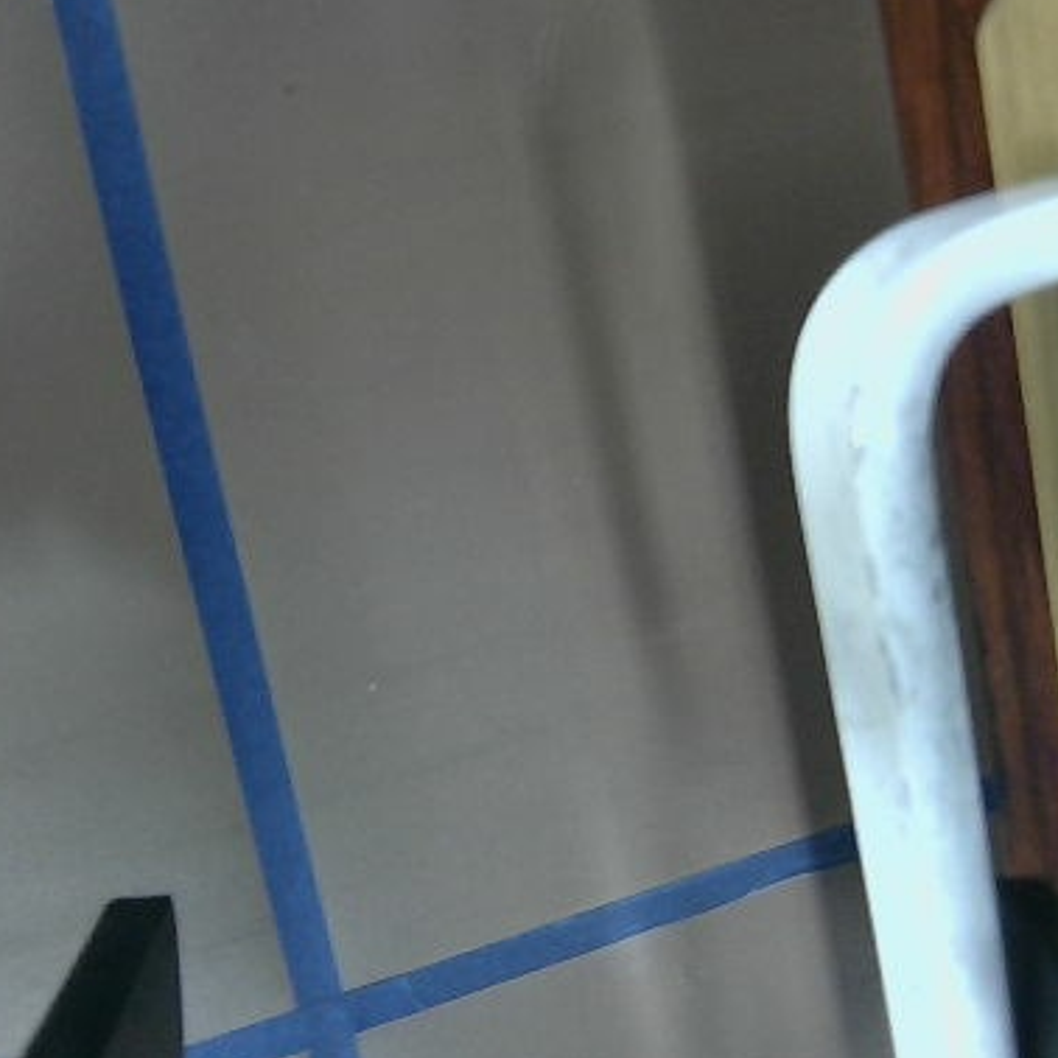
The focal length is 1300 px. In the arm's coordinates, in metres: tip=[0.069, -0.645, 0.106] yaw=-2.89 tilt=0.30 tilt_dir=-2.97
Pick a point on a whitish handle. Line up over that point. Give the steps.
Whitish handle: pixel (883, 328)
Where the gripper would land: (369, 665)
Gap right in the picture: about 0.024 m
Gap up in the picture: about 0.072 m
Picture right, in the arm's axes = (cos(yaw), sin(yaw)) = (cos(-2.89), sin(-2.89)) = (-0.969, -0.249)
Picture up, in the arm's axes = (-sin(yaw), cos(yaw)) = (0.249, -0.969)
Move = gap right * picture right + gap up * picture up = 0.024 * (-0.969, -0.249) + 0.072 * (0.249, -0.969) = (-0.005, -0.076) m
Goal = tip + move = (0.069, -0.645) + (-0.005, -0.076) = (0.064, -0.721) m
Distance to move = sqrt((-0.005)^2 + (-0.076)^2) = 0.076 m
Lined up before the move (within 0.02 m)? 0.076 >= 0.02, so no
